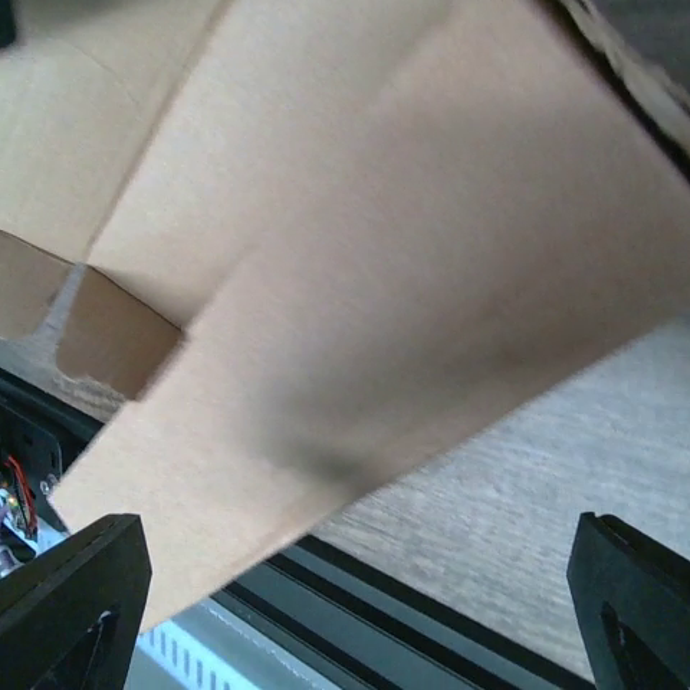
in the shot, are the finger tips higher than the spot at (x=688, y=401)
no
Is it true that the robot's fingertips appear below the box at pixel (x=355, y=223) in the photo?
yes
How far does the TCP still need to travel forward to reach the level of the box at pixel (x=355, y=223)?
about 17 millimeters
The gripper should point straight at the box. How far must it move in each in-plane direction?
1 millimeter to the left, 51 millimeters up
